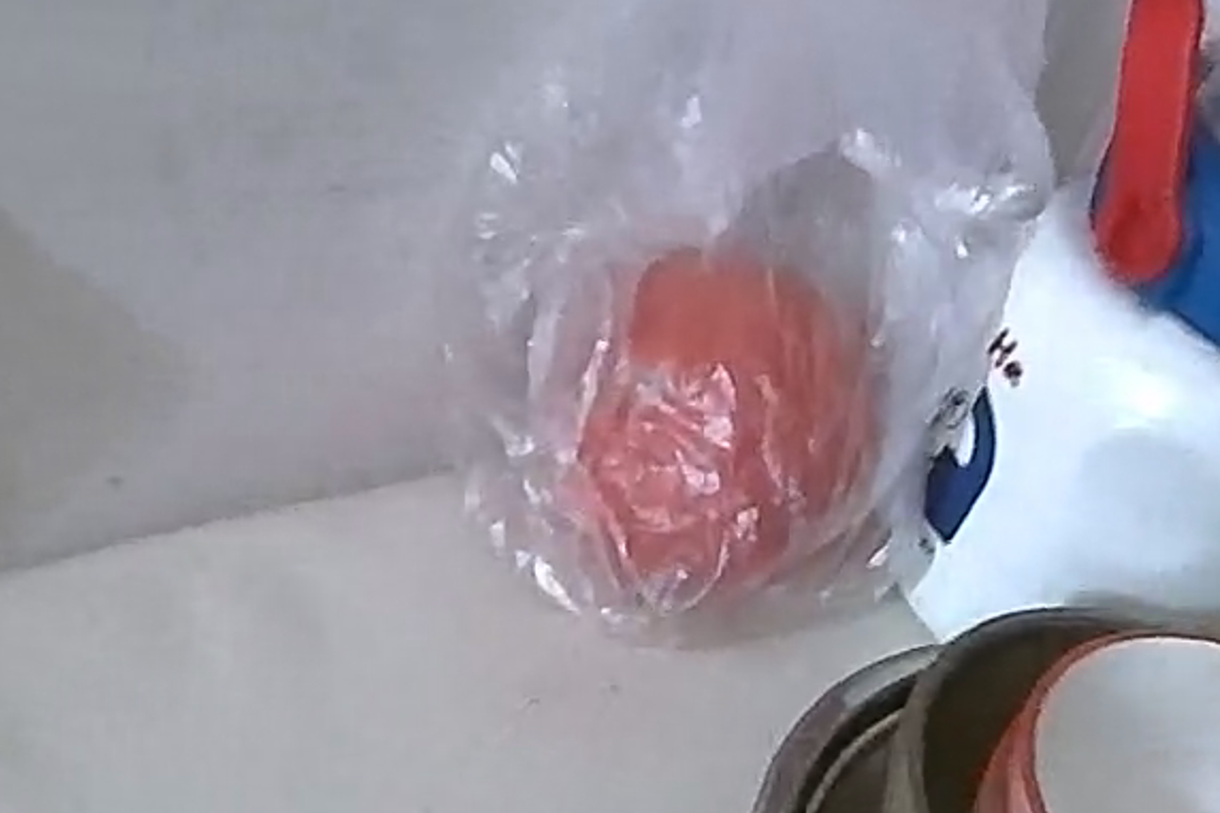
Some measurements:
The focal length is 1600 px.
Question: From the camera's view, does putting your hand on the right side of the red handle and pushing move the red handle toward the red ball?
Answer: Yes

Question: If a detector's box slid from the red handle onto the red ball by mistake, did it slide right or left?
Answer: Left

